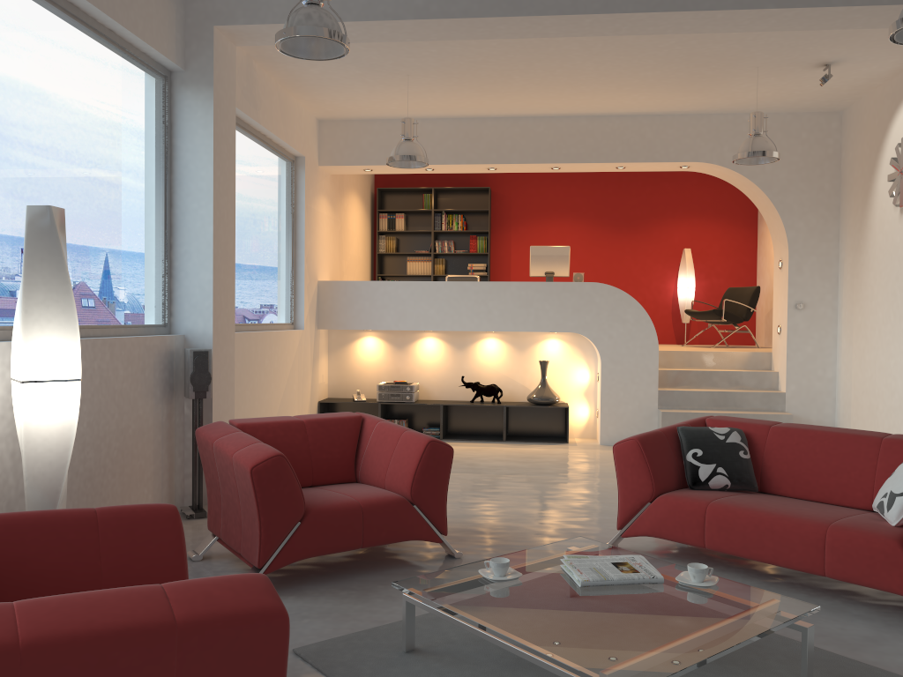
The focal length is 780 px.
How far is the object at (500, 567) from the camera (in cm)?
313.3
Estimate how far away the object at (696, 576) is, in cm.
308.7
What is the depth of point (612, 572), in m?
3.172
